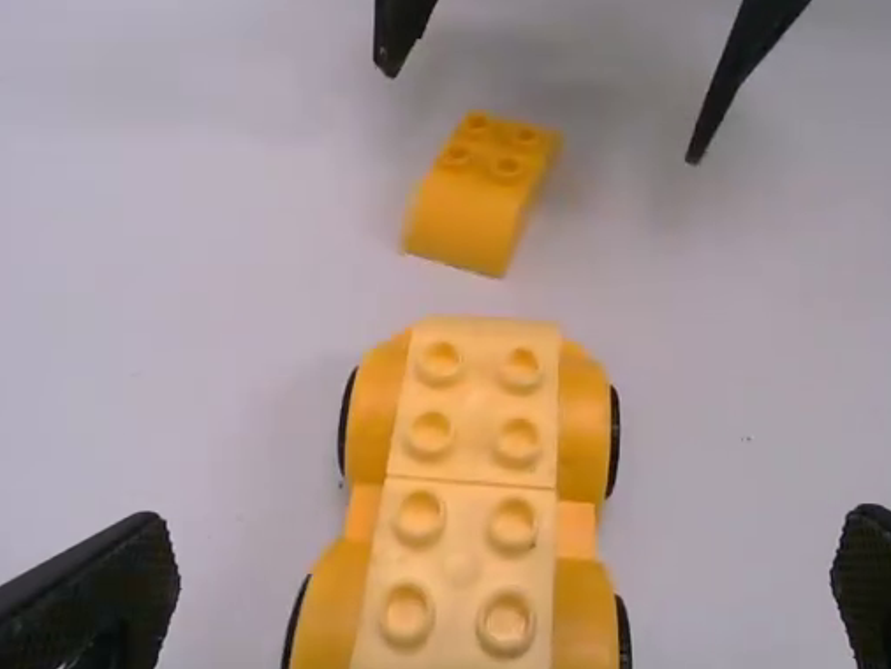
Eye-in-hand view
Q: lateral offset of the yellow car at <469, 477> from the end effector's fingertips.
left 0.7 cm
Ignoring left-right and up-down, how far ahead of the fingers along the gripper's pointing direction is the yellow car at <469, 477>?
[A] 5.6 cm [B] 2.9 cm
B
